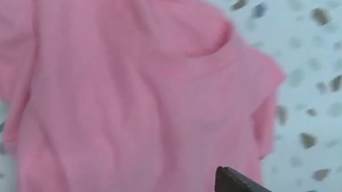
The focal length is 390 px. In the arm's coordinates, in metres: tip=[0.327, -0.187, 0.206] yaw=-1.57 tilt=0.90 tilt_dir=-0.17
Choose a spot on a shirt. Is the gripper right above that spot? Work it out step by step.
Shirt: at (125, 100)
Going straight down, the gripper lands at: (64, 151)
Offset right in the image ≈ 0.050 m
Offset up in the image ≈ 0.041 m
Image right, in the arm's axes = (cos(yaw), sin(yaw)) = (cos(-1.57), sin(-1.57)) = (0.001, -1.000)
Image up, in the arm's axes = (-sin(yaw), cos(yaw)) = (1.000, 0.001)
Move = offset right × image right + offset up × image up = 0.050 × (0.001, -1.000) + 0.041 × (1.000, 0.001) = (0.041, -0.050) m
Target = tip + move = (0.327, -0.187) + (0.041, -0.050) = (0.368, -0.237) m
Distance to move = √(0.041² + (-0.050)²) = 0.065 m
Lined up (within 0.02 m)? 0.065 ≥ 0.02, so no
